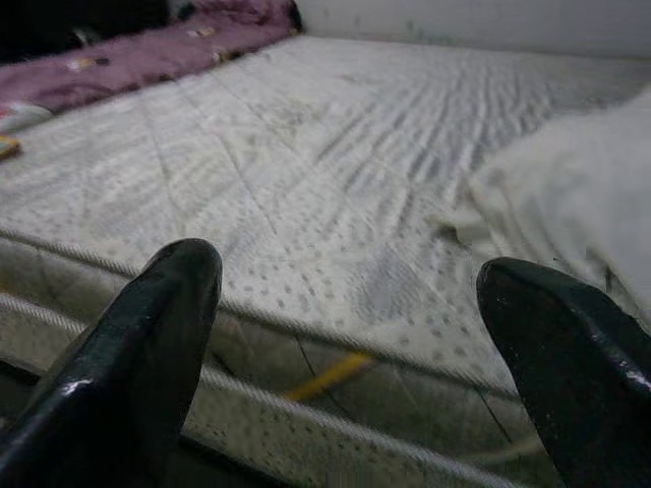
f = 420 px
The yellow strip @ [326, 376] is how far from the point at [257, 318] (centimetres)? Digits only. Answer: 7.4
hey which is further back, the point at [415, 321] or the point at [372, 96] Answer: point at [372, 96]
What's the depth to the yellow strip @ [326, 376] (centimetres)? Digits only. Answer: 32.6
